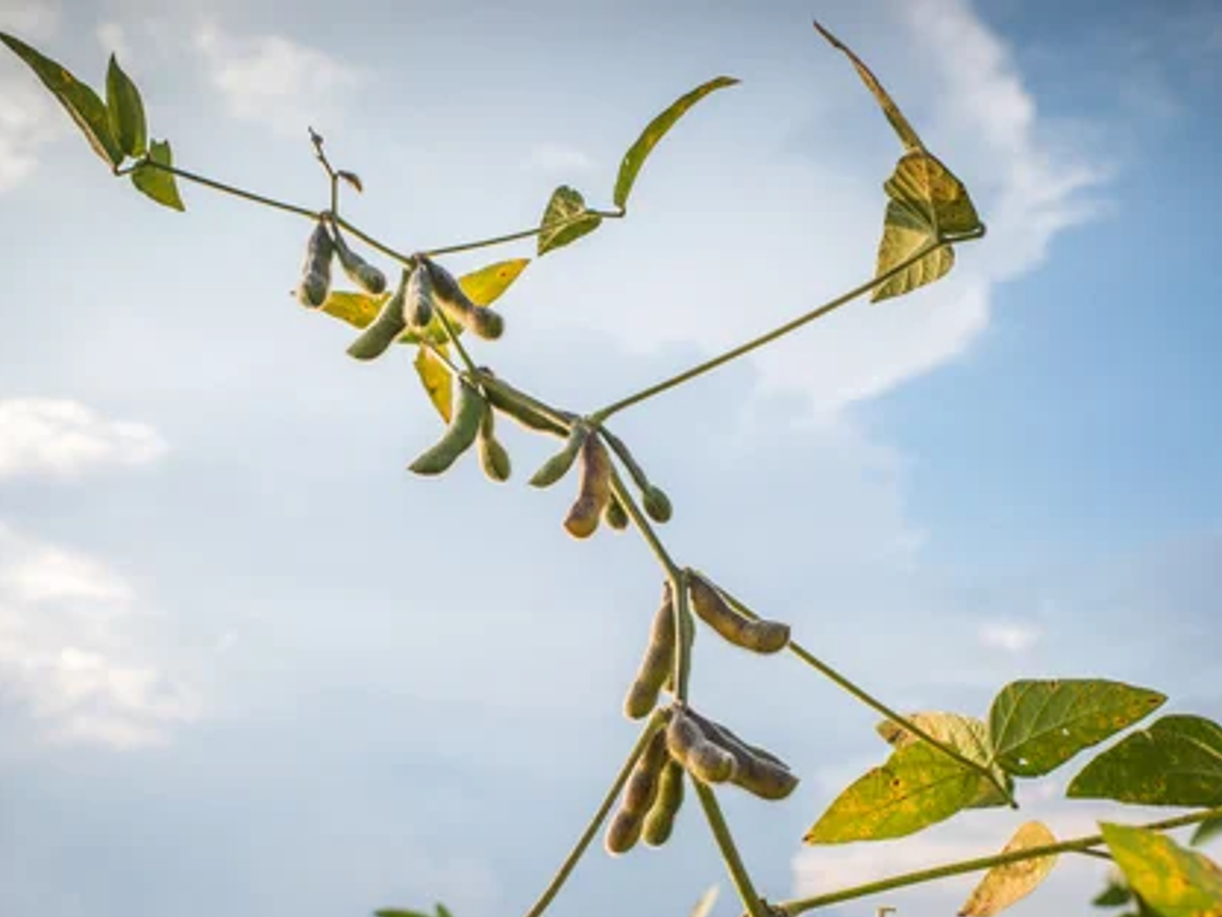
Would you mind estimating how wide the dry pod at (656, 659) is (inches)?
0.4 inches

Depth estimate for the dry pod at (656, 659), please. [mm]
736 millimeters

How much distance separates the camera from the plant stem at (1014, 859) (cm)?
75.2 centimeters

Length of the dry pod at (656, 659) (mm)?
45 millimeters

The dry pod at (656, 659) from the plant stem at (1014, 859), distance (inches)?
5.5 inches

